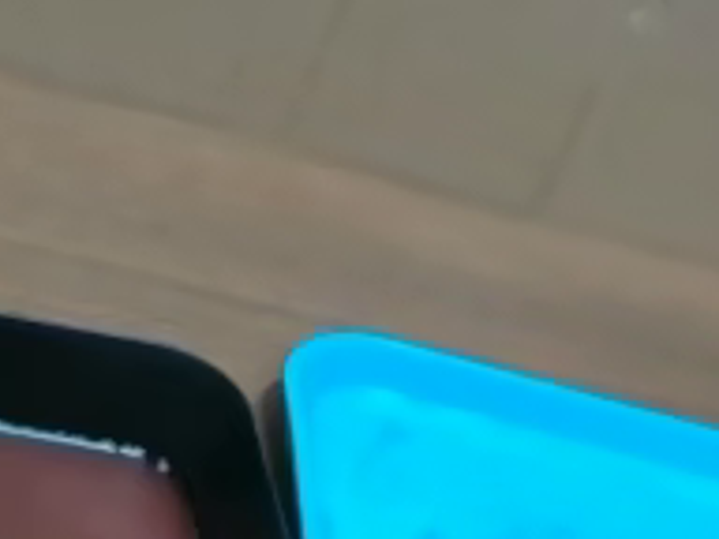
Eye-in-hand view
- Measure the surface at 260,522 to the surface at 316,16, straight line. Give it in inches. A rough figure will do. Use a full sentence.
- The estimated distance from the surface at 316,16 to the surface at 260,522 is 13 in.
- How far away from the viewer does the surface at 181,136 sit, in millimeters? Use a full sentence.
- The camera sees the surface at 181,136 at a depth of 597 mm.
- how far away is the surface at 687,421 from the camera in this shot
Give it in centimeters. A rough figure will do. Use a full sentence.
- The surface at 687,421 appears at a camera distance of 51 cm.
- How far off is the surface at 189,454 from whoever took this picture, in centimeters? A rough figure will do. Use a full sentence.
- From the lens, the surface at 189,454 is about 37 cm away.
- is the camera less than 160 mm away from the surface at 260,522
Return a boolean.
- False
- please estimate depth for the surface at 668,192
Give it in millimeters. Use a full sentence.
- The distance between the lens and the surface at 668,192 is 697 mm.
